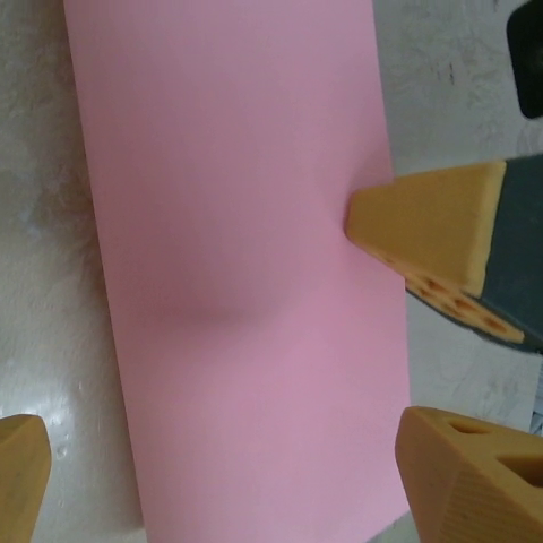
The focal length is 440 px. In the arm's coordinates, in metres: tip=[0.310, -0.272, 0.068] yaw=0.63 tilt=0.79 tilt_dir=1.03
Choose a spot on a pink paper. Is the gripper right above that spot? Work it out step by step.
Pink paper: pixel (233, 119)
Spot straight below the gripper: (118, 371)
Offset right in the image ≈ 0.023 m
Offset up in the image ≈ 0.067 m
Image right, in the arm's axes = (cos(yaw), sin(yaw)) = (cos(0.63), sin(0.63)) = (0.808, 0.589)
Image up, in the arm's axes = (-sin(yaw), cos(yaw)) = (-0.589, 0.808)
Move = offset right × image right + offset up × image up = 0.023 × (0.808, 0.589) + 0.067 × (-0.589, 0.808) = (-0.021, 0.068) m
Target = tip + move = (0.310, -0.272) + (-0.021, 0.068) = (0.289, -0.204) m
Length of the move = √((-0.021)² + 0.068²) = 0.071 m
Lined up (within 0.02 m)? 0.071 ≥ 0.02, so no
